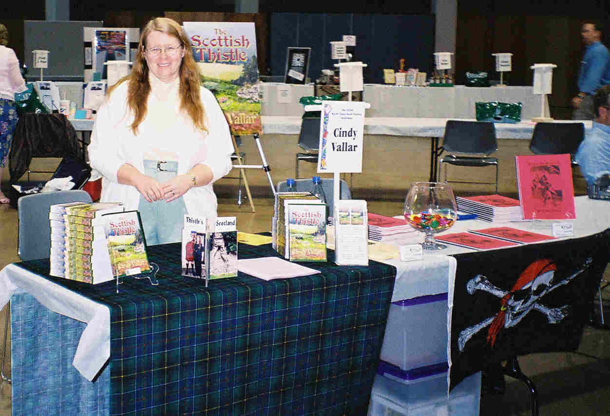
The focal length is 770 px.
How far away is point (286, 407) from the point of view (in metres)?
2.13

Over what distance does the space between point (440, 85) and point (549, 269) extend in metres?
6.50

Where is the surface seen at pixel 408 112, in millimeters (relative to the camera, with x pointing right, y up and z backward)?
(1209, 1115, -8961)

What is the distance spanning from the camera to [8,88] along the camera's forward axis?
6719 mm

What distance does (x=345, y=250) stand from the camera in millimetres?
2285

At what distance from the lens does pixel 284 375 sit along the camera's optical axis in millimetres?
2111

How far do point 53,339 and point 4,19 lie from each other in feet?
50.8

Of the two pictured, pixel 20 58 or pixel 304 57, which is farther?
pixel 20 58

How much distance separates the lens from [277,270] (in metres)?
2.18

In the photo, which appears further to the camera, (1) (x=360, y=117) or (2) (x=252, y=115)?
(2) (x=252, y=115)

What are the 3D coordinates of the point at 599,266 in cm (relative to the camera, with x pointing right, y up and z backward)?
(112, -22, -292)

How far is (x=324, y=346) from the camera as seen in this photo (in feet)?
7.14

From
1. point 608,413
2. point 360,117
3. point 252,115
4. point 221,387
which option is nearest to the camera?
point 221,387

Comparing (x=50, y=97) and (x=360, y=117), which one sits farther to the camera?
(x=50, y=97)

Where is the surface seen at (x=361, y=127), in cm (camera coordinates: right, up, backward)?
(18, 25, -241)

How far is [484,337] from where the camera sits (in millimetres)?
2545

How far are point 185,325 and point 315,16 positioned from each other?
1367cm

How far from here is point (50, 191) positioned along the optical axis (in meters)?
2.88

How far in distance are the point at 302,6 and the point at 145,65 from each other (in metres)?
13.9

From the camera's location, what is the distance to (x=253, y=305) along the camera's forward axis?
6.62 feet

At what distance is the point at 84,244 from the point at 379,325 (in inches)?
34.8

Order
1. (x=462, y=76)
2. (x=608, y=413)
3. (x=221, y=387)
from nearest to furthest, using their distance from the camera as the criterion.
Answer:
(x=221, y=387) < (x=608, y=413) < (x=462, y=76)

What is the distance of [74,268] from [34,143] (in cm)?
504
